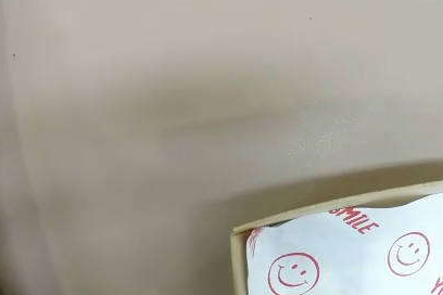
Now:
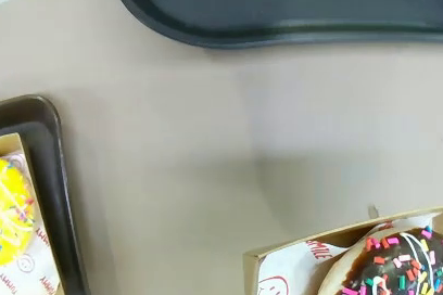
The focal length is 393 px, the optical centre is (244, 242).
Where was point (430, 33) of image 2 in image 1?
out of view
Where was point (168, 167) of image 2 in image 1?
out of view
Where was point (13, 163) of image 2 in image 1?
out of view
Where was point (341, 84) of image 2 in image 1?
out of view
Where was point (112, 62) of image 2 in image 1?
out of view
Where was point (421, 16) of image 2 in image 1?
out of view
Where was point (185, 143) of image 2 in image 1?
out of view
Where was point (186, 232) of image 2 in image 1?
out of view
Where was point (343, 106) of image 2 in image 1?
out of view
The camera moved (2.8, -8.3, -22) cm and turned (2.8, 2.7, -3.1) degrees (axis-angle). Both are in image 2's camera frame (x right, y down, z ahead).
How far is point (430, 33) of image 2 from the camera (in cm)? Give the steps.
Match in image 1: out of view, so can't triangulate
Depth by eye ≈ 29.8 cm
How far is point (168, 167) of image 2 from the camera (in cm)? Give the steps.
Match in image 1: out of view, so can't triangulate
Depth by eye ≈ 31.5 cm
